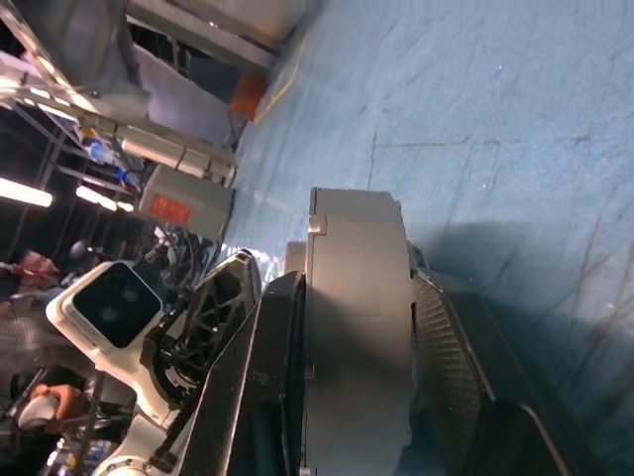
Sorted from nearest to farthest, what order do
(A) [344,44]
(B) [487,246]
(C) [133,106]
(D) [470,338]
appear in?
(D) [470,338] → (B) [487,246] → (A) [344,44] → (C) [133,106]

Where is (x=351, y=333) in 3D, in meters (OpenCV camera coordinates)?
(0.009, 0.021, 0.088)

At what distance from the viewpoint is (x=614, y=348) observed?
82 mm

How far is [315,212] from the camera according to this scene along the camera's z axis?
10.9 cm

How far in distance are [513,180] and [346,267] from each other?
0.070m

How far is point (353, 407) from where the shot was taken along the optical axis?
0.087 metres

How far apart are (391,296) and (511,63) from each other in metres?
0.113

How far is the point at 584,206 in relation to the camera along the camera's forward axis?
0.325ft

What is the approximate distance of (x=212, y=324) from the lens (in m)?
0.194

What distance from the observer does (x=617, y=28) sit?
0.358ft

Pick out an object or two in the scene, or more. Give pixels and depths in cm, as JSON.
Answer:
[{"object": "housing", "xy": [358, 318], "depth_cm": 8.9}]

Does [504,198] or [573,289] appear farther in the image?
[504,198]

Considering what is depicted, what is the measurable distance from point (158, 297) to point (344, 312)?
0.580 feet

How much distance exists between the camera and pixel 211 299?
7.40 inches

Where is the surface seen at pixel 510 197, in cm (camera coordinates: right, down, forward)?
(6.3, -1.4, 12.5)

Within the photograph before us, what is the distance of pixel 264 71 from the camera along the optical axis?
0.912 metres

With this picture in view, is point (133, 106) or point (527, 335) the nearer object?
point (527, 335)
